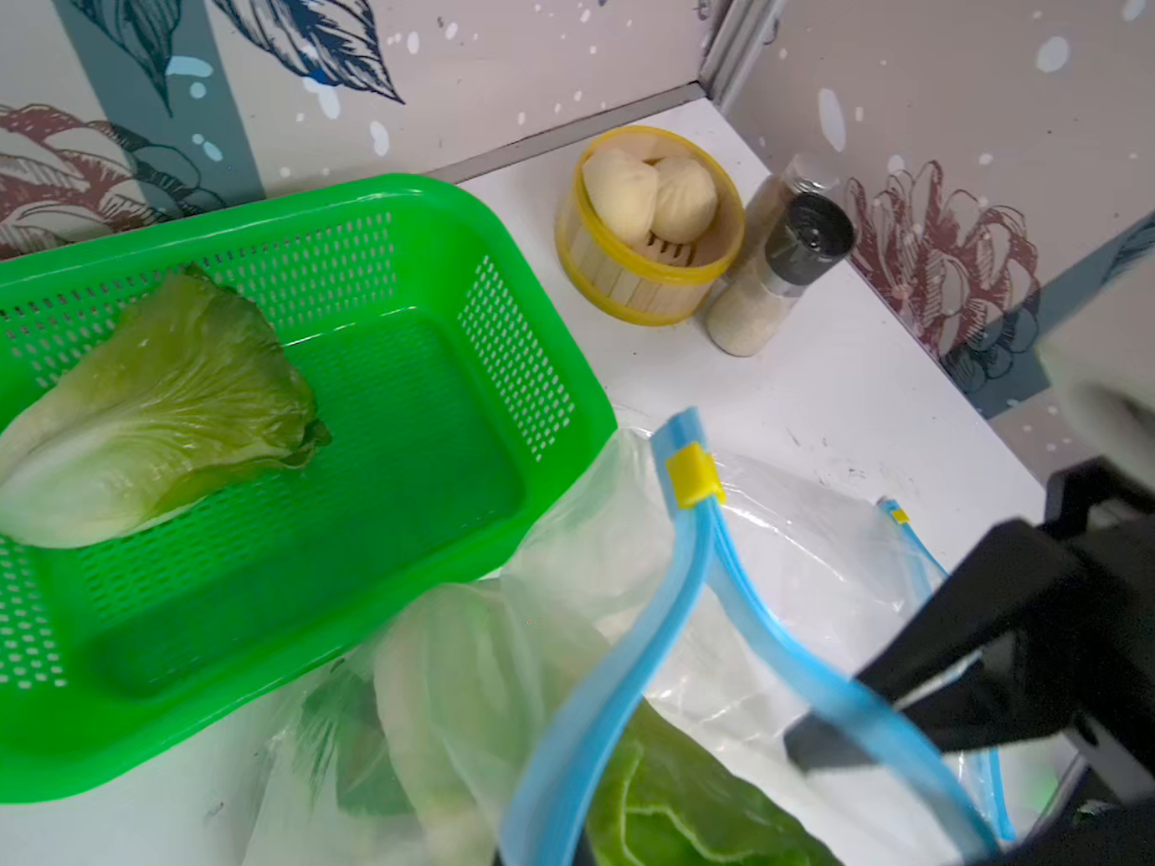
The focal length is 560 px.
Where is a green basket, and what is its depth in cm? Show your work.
Position in the image: (54, 663)
Endpoints: (76, 245), (307, 669)
Size in pixels = √((307 − 76)² + (669 − 245)²) = 483 px
Real size ≈ 26.5 cm
Distance from the camera = focal length × real size / size in pixels = 560 × 26.5 / 483 = 30.7 cm
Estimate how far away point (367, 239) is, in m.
0.41
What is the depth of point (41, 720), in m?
0.28
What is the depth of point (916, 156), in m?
0.60
